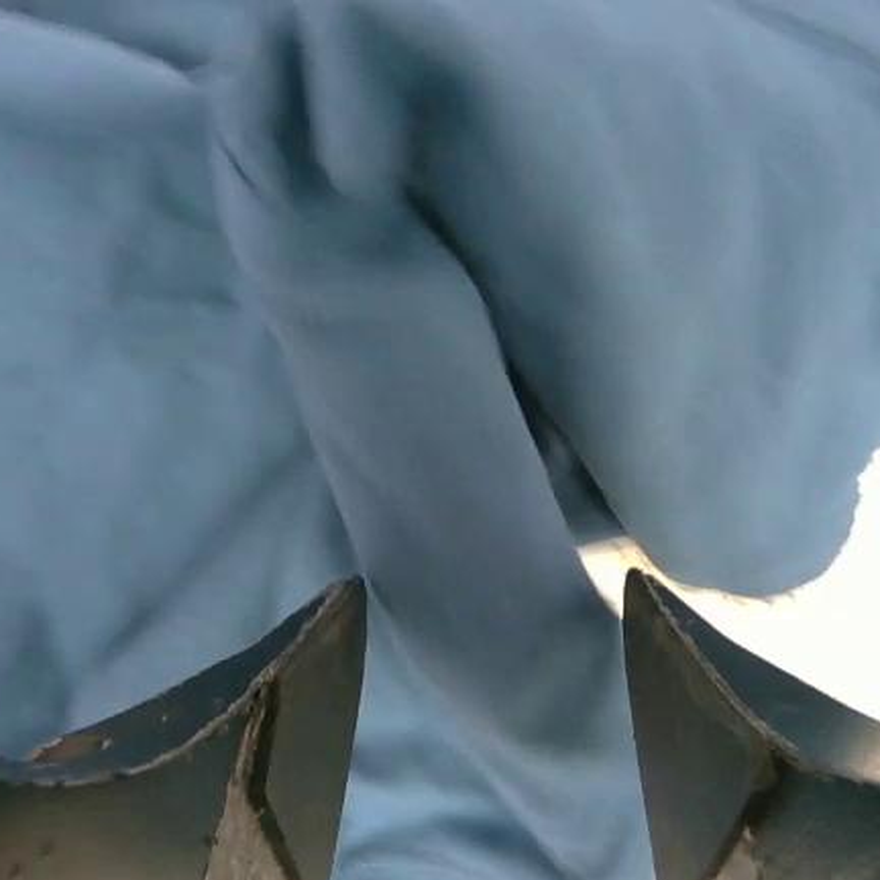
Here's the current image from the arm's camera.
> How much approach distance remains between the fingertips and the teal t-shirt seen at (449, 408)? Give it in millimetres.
33
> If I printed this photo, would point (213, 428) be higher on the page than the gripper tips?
yep
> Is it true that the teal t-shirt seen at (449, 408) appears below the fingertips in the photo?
nope
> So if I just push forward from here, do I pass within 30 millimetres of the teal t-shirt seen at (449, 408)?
yep
